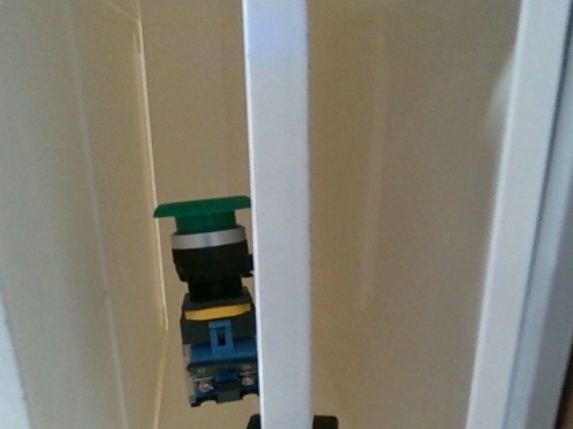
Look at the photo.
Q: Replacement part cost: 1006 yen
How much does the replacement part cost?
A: The replacement part costs 1006 yen.
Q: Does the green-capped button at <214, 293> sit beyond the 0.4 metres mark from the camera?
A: no
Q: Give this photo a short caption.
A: Green push button behind a white bar
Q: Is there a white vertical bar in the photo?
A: Yes, a white vertical bar runs down the middle of the photo.
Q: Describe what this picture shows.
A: A push-button switch with a green cap and a black and blue body sits in a pale, box-like space, partly hidden behind a white vertical bar.
